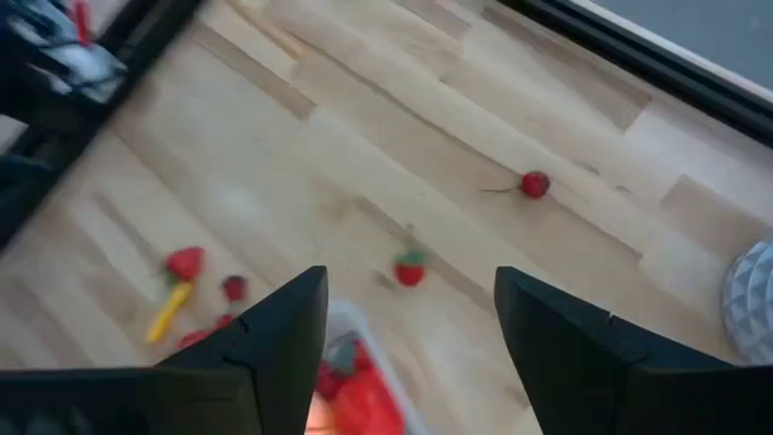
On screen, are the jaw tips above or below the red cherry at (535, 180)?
Below.
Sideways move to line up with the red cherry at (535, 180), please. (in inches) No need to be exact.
4 inches to the right.
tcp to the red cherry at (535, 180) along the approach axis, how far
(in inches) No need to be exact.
9 inches.
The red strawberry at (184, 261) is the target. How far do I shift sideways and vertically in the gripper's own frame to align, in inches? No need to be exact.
8 inches to the left, 5 inches down.
